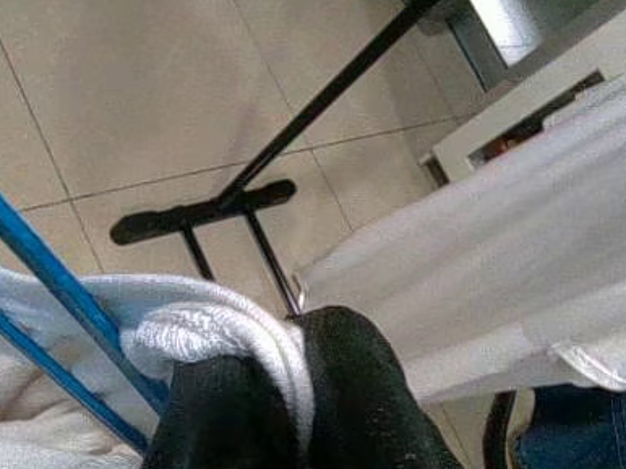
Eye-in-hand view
From the viewpoint of this photo, the spot at <565, 174> is 75 cm away.
Along the camera's viewing axis, the spot at <487, 352> is 67 cm out.
Looking through the camera, the spot at <192, 382> is about 7 cm away.
Checking the spot at <406, 13> against the spot at <227, 192>, the one with less depth is the spot at <406, 13>.
The spot at <210, 247> appears at a camera distance of 109 cm.
As the crow flies, the spot at <210, 247> to the spot at <487, 352> is 56 cm.
The estimated distance from the spot at <227, 192> to the spot at <406, 13> is 42 cm.
